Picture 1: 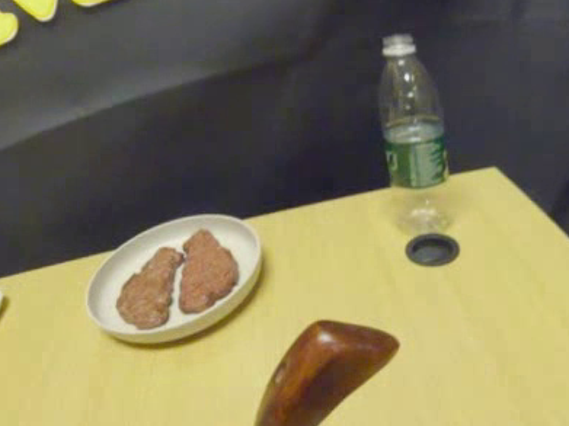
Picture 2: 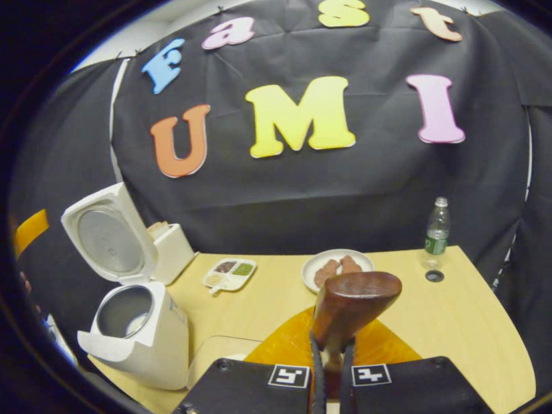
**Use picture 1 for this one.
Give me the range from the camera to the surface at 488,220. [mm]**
450 mm.

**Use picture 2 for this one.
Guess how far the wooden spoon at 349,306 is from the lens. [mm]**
67 mm.

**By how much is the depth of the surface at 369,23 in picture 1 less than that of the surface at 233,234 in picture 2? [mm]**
260 mm.

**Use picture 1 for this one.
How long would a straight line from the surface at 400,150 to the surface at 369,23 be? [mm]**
279 mm.

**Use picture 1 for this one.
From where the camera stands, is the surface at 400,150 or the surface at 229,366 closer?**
The surface at 229,366.

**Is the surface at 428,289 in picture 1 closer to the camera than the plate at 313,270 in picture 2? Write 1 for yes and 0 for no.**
1

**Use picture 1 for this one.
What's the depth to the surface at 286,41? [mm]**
585 mm.

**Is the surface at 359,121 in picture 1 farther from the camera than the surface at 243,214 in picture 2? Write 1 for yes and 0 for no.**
0

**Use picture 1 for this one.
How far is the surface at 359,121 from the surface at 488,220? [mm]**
261 mm.

